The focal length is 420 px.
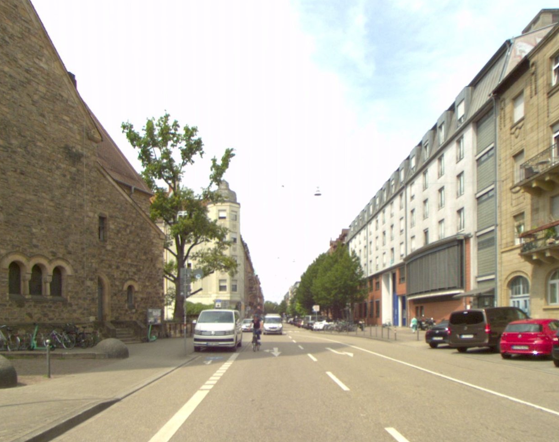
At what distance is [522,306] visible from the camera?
2469cm

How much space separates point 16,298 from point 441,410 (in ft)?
57.1

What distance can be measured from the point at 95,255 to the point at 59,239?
206 cm

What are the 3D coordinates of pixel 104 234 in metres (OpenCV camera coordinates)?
(-9.93, 0.83, 23.81)

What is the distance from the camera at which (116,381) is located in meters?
10.0

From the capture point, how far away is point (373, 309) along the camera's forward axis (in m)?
59.9

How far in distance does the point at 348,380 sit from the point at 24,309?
14.5 metres

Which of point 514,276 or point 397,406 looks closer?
point 397,406

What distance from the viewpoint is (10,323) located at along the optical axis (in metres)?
16.5

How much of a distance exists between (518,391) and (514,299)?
739 inches

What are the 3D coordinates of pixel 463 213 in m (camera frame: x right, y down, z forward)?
(14.10, -0.27, 33.46)

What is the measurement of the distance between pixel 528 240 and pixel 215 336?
18737mm

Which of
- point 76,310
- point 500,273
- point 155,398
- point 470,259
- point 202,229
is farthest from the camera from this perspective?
point 202,229

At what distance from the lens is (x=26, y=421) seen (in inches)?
229

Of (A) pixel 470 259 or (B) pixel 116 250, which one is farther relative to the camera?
(A) pixel 470 259

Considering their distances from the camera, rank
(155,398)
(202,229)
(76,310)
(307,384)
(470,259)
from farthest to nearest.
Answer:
(202,229)
(470,259)
(76,310)
(307,384)
(155,398)

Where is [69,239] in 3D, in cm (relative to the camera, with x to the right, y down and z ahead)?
(-1004, 96, 2004)

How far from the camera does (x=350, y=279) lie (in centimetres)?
5567

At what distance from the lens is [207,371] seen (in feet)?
40.1

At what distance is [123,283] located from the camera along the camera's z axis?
23973 millimetres

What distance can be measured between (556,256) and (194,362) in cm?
1750

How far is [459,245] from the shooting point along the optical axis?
3231cm
